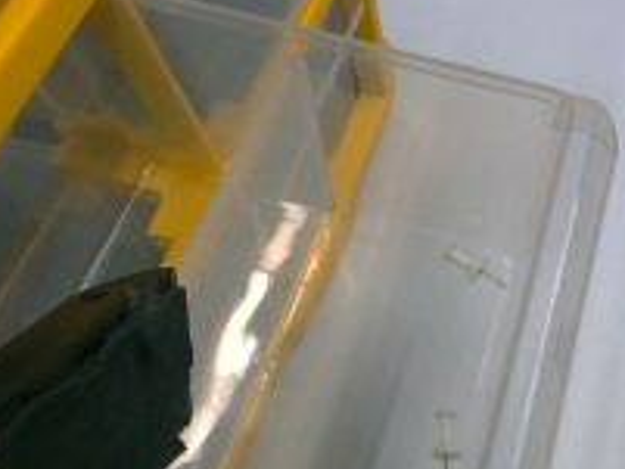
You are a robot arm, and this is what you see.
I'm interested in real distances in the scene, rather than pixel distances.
Measured point to point, pixel (555, 346) and pixel (150, 411) are 7.6 cm apart.
In camera coordinates, pixel (523, 433) has a depth of 11.5 cm.
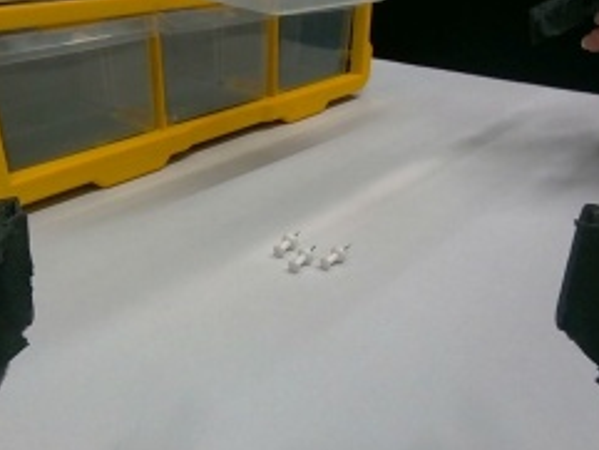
Measured point to point, pixel (197, 302) and pixel (530, 185) are 25.3 cm apart.
In camera coordinates, pixel (53, 202) has a depth of 32.9 cm.
